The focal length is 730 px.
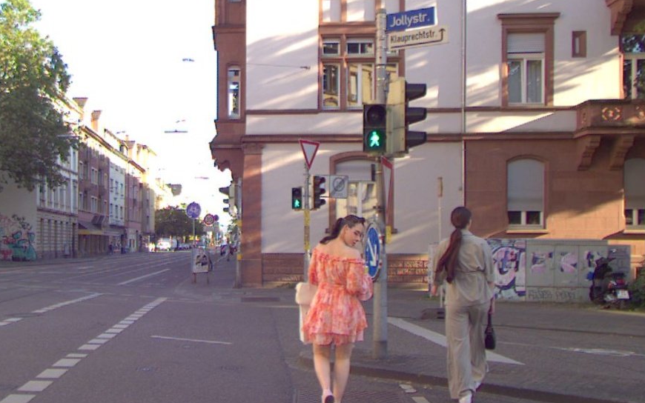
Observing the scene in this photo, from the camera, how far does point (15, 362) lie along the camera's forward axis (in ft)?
25.3

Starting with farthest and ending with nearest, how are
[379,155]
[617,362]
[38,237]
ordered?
[38,237] → [617,362] → [379,155]

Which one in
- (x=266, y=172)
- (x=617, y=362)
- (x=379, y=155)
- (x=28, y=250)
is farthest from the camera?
(x=28, y=250)

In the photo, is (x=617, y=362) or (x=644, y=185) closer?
(x=617, y=362)

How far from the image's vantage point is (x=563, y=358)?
32.3 feet

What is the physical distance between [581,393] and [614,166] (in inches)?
776

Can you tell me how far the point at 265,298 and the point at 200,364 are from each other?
1070 centimetres

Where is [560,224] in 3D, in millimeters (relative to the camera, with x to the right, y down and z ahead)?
(7396, 753, 25259)

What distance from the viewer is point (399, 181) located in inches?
980

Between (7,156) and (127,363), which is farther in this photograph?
(7,156)

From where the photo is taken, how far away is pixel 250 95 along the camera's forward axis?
24485 mm

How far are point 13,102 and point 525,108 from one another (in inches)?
1438

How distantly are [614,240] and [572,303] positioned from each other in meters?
3.72

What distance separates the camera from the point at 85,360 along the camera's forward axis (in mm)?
8013

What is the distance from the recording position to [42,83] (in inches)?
1980

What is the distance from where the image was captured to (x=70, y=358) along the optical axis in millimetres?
8145

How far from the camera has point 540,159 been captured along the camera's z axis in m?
25.4

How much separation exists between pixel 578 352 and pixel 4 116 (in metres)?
56.7

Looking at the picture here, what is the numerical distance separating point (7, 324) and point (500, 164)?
17.9 meters

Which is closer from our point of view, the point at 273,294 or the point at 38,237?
the point at 273,294

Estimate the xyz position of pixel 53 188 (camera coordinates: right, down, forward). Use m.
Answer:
(-25.18, -1.27, 65.26)

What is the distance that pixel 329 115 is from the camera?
24762 mm

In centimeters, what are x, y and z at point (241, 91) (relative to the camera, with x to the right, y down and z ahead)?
(-293, -376, 2606)
